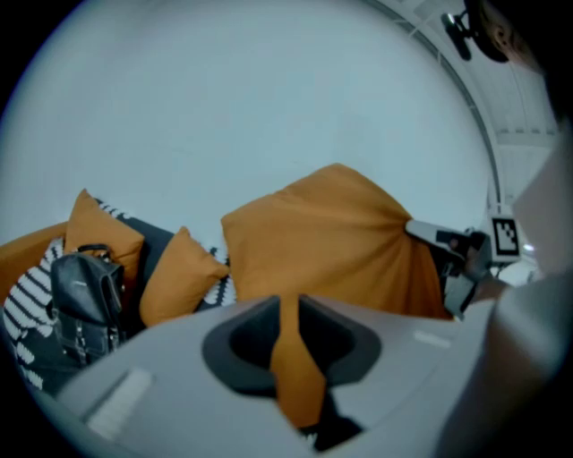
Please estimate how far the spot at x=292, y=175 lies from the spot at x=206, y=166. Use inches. about 11.0 in
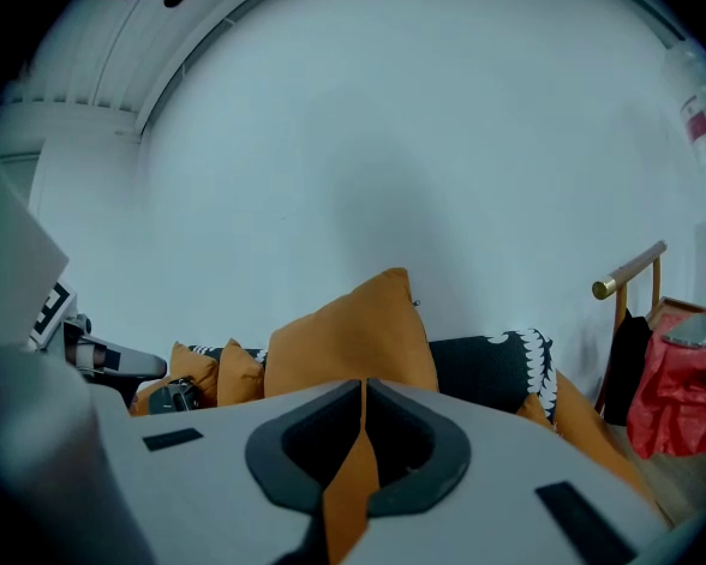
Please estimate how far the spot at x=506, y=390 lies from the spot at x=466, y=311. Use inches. about 7.1 in
